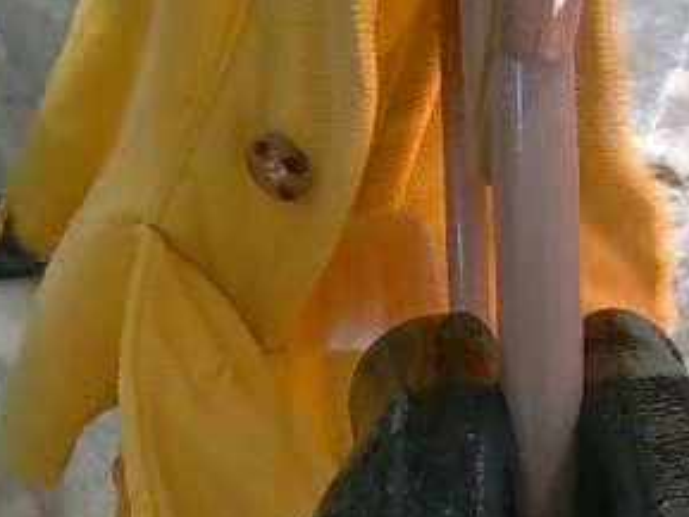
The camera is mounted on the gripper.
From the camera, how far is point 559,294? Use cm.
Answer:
It's about 7.5 cm away.
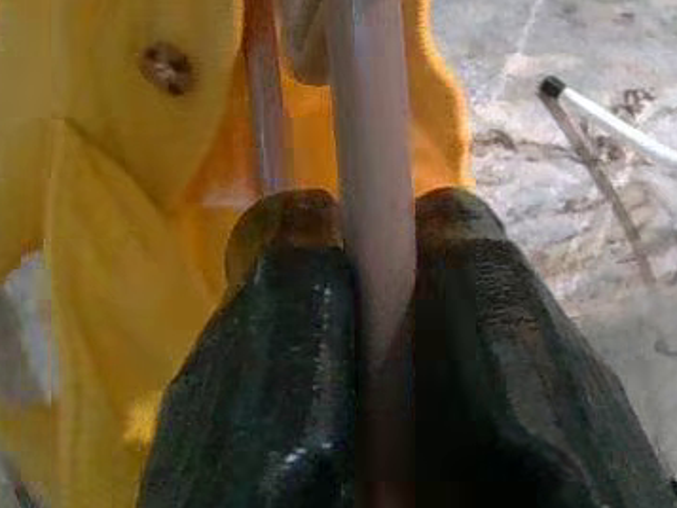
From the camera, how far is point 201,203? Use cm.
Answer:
It's about 16.8 cm away.
